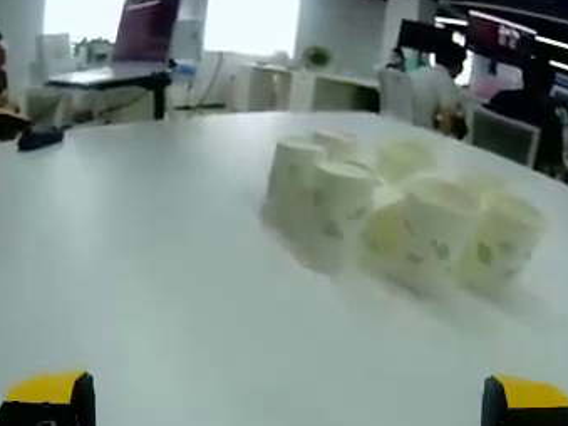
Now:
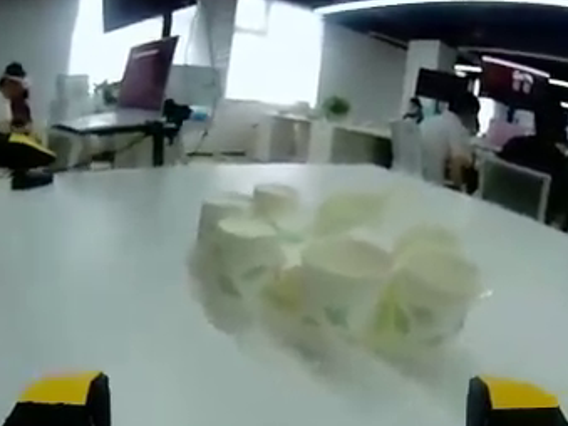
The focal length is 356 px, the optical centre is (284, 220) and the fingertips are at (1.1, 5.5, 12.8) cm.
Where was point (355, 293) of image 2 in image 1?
[454, 228]
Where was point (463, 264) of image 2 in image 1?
[529, 206]
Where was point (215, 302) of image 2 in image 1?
[310, 246]
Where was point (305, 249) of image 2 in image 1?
[396, 189]
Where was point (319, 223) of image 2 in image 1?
[381, 167]
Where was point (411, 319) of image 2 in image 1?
[495, 252]
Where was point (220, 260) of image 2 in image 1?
[321, 202]
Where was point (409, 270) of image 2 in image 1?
[497, 209]
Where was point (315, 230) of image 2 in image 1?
[383, 173]
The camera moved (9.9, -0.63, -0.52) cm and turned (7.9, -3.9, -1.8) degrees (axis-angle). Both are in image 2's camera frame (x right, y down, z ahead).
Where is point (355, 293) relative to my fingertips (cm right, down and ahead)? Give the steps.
Match in image 1: (454, 228)
Lens distortion: too large to triangulate
Estimated depth: about 23.7 cm
Right of the camera: about 4.8 cm
Down from the camera: about 5.0 cm
From the fingertips = (right, down, depth) - fingertips = (4.8, 5.0, 23.7) - (1.1, 5.5, 12.8) = (3.7, -0.5, 10.9) cm
Would closing now pinch that exact spot? no
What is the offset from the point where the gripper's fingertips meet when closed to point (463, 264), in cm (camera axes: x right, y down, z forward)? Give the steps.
Match in image 1: (529, 206)
Lens distortion: too large to triangulate
Estimated depth: about 26.9 cm
Right of the camera: about 14.9 cm
Down from the camera: about 3.6 cm
From the fingertips = (right, down, depth) - fingertips = (14.9, 3.6, 26.9) - (1.1, 5.5, 12.8) = (13.8, -1.9, 14.1) cm
Would closing now pinch that exact spot? no
